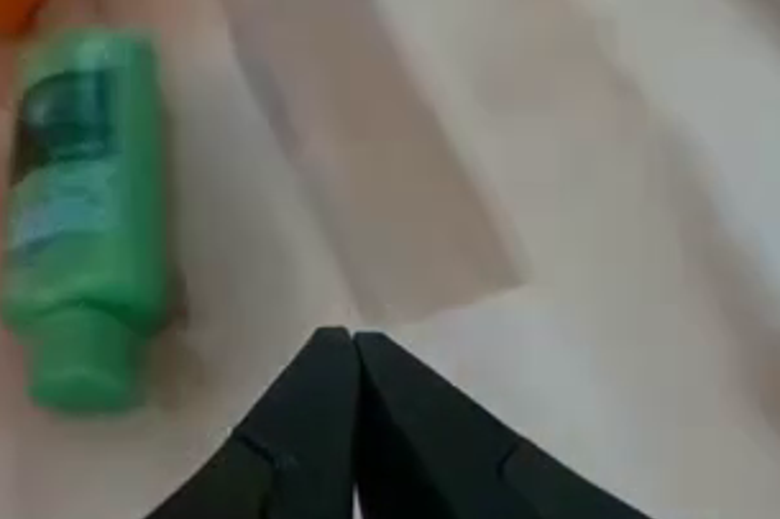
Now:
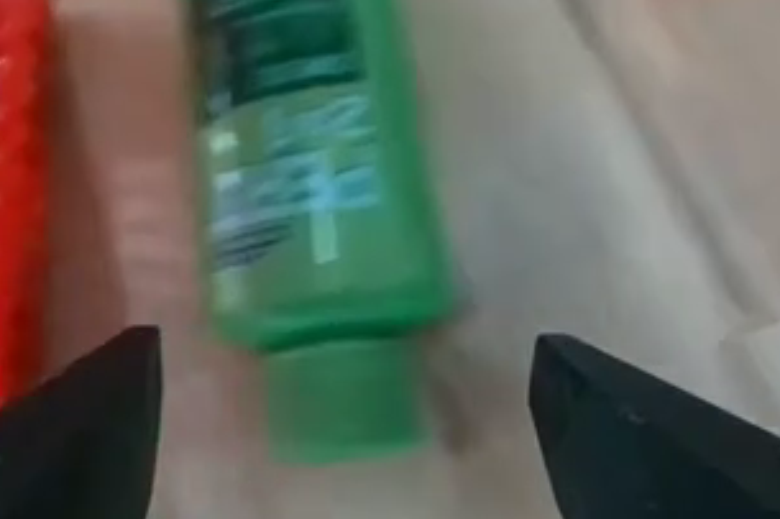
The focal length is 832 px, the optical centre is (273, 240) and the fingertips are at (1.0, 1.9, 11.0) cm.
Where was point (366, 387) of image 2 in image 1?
[93, 342]
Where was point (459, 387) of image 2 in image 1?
[177, 371]
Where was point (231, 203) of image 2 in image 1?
[21, 229]
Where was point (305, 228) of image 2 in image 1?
[62, 238]
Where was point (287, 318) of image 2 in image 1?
[46, 295]
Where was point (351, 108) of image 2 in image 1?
[104, 172]
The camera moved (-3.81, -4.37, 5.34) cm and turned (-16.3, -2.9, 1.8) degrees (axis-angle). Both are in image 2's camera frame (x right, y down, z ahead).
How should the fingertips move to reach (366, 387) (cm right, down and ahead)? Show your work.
Match in image 1: (93, 342)
Lens distortion: small
With the camera's turn undone = (93, 342) rotated by (16.3, 2.9, -1.8) degrees = (136, 109)
Disparity in y = 109 − 387 = -278 px
Pixels from centre = 109 − 240 = -131 px
Depth = (focal length × move down − pixels from centre × move ahead) / disparity = (832 × (-4.37) − (-131) × 5.34) / (-278) = (-3635.84 − (-699.54)) / (-278) = -2936.3 / (-278) = 10.6 cm
Right of the camera = (x − centre x) × depth / focal length = (366 − 273) × 10.6 / 832 = 1.2 cm
Down from the camera = (y − centre y) × depth / focal length = (387 − 240) × 10.6 / 832 = 1.9 cm
Offset = (right, down, depth) − fingertips = (1.2, 1.9, 10.6) − (1.0, 1.9, 11.0) = (0.2, 0.0, -0.4) cm
Would the fingertips close on that exact spot? yes
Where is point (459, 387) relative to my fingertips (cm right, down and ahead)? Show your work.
Match in image 1: (177, 371)
Lens distortion: small
With the camera's turn undone = (177, 371) rotated by (16.3, 2.9, -1.8) degrees = (220, 135)
Disparity in y = 135 − 387 = -252 px
Pixels from centre = 135 − 240 = -105 px
Depth = (focal length × move down − pixels from centre × move ahead) / disparity = (832 × (-4.37) − (-105) × 5.34) / (-252) = (-3635.84 − (-560.7)) / (-252) = -3075.14 / (-252) = 12.2 cm
Right of the camera = (x − centre x) × depth / focal length = (459 − 273) × 12.2 / 832 = 2.7 cm
Down from the camera = (y − centre y) × depth / focal length = (387 − 240) × 12.2 / 832 = 2.2 cm
Offset = (right, down, depth) − fingertips = (2.7, 2.2, 12.2) − (1.0, 1.9, 11.0) = (1.7, 0.3, 1.2) cm
Would the fingertips close on that exact spot? maybe
